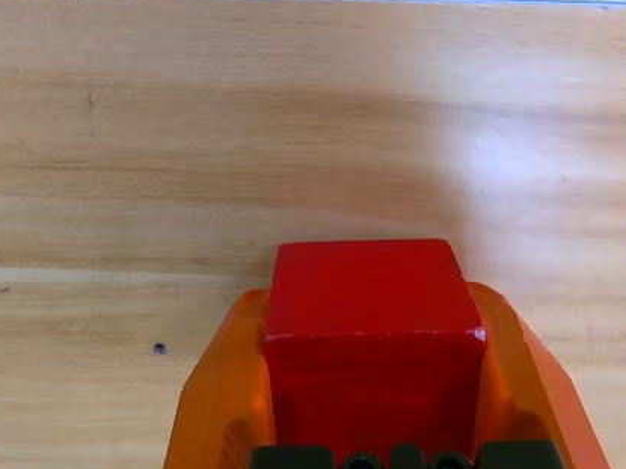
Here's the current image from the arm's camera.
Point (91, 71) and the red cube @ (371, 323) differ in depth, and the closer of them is the red cube @ (371, 323).
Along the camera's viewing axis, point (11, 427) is 18cm out.
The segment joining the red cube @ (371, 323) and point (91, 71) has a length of 8cm.
